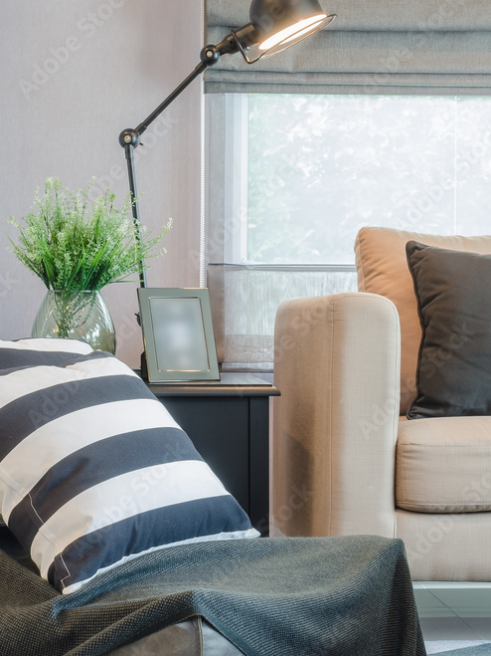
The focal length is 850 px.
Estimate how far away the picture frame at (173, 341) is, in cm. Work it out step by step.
Edge pixels: (178, 288), (178, 382)
Physical span ~ 22.1 cm
Span in the image = 382 - 288 = 94 px
Depth = focal length * physical span / span in the image = 850 * 22.1 / 94 = 199.8 cm
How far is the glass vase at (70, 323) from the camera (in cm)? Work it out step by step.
Edge pixels: (31, 331), (115, 331)
Physical span ~ 19.2 cm
Span in the image = 115 - 31 = 84 px
Depth = focal length * physical span / span in the image = 850 * 19.2 / 84 = 194.3 cm
